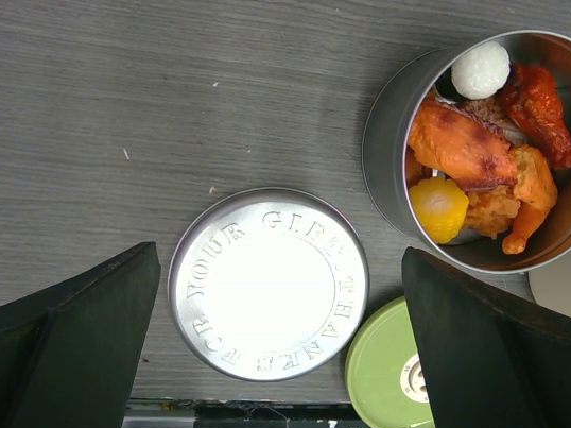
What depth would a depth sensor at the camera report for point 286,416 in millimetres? ~310 millimetres
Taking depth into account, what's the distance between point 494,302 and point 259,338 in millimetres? ~204 millimetres
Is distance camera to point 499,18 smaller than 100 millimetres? no
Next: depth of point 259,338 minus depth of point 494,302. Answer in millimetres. ~183 millimetres
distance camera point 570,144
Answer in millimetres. ~252 millimetres
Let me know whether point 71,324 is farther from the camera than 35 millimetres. yes
